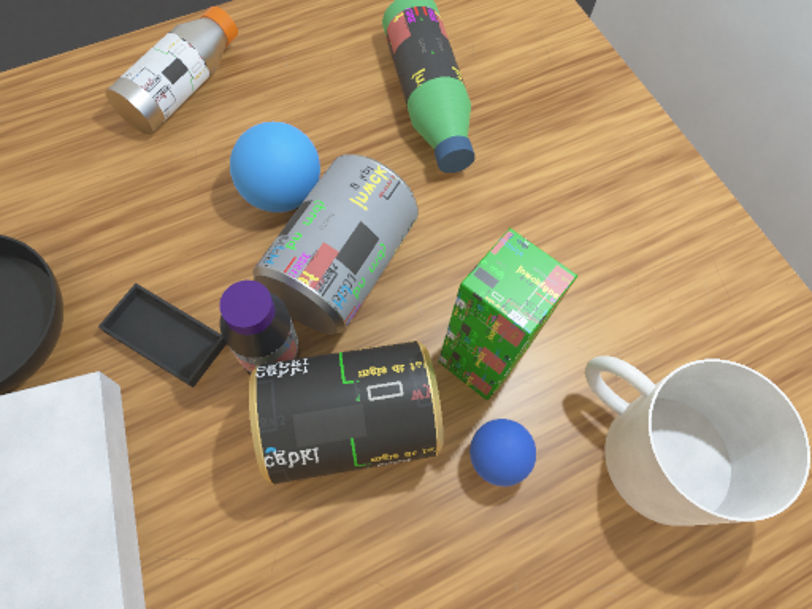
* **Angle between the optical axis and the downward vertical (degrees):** 23
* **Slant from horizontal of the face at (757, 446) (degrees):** 88
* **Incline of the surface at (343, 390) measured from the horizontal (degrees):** 5
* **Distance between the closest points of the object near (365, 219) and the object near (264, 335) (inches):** 0.3
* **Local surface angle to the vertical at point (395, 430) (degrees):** 51
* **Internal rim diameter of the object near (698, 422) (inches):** 3.5
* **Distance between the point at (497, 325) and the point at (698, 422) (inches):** 7.9
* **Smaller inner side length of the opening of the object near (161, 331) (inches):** 1.4
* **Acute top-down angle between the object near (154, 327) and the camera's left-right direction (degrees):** 31
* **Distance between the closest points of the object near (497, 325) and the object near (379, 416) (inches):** 0.5
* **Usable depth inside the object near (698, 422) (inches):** 3.1
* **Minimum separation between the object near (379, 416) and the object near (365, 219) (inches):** 0.7
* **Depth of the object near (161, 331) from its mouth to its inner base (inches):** 0.4
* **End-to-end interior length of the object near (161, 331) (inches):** 2.9
